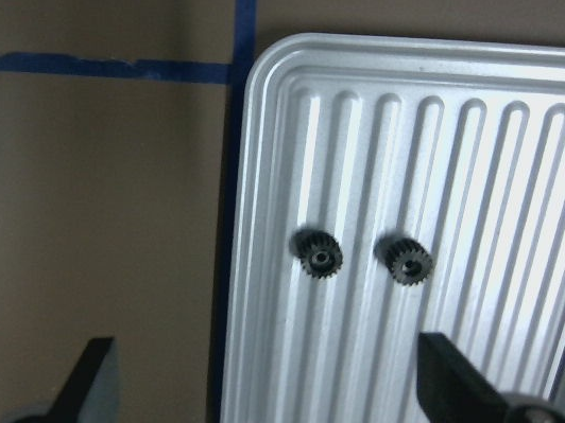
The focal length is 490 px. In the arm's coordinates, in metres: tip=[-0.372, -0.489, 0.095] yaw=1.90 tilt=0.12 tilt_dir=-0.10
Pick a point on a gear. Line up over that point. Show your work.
Gear: pixel (321, 256)
Going straight down, the gripper lands at: (259, 237)
Gap right in the picture ≈ 0.031 m
Gap up in the picture ≈ -0.008 m
Picture right, in the arm's axes = (cos(yaw), sin(yaw)) = (cos(1.90), sin(1.90)) = (-0.323, 0.946)
Picture up, in the arm's axes = (-sin(yaw), cos(yaw)) = (-0.946, -0.323)
Move = gap right × picture right + gap up × picture up = 0.031 × (-0.323, 0.946) + (-0.008) × (-0.946, -0.323) = (-0.002, 0.032) m
New position = tip + move = (-0.372, -0.489) + (-0.002, 0.032) = (-0.374, -0.457) m
Distance to move = √((-0.002)² + 0.032²) = 0.032 m
Lined up already (within 0.02 m)? 0.032 ≥ 0.02, so no
